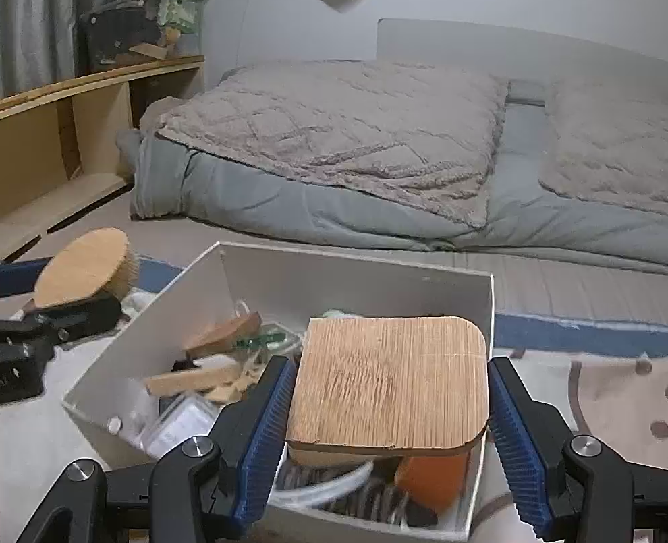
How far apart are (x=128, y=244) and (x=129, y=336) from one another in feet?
0.605

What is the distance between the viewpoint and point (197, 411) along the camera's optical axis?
320 millimetres

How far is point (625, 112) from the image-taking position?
660 mm

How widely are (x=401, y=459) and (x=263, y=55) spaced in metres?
1.152

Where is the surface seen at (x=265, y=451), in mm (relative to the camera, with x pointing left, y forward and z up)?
(16, 85, -39)

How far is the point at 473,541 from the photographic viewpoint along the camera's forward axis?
0.842ft

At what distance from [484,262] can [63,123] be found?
115.7 centimetres

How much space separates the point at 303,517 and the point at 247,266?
314 millimetres

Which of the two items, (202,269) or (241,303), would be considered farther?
(241,303)

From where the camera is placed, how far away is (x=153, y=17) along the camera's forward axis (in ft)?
3.004

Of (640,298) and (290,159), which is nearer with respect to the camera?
(640,298)

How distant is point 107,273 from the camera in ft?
0.603

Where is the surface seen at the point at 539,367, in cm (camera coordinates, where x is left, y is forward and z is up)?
(-21.4, 39.4, -10.5)

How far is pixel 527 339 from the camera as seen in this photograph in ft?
1.469

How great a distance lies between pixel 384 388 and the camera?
11.0 cm

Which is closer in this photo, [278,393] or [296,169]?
[278,393]

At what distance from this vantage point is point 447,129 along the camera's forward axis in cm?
74.4

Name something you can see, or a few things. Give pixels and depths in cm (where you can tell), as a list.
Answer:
- wooden shelf [30,133]
- patterned blanket [624,403]: 34.6 cm
- box [361,282]: 42.7 cm
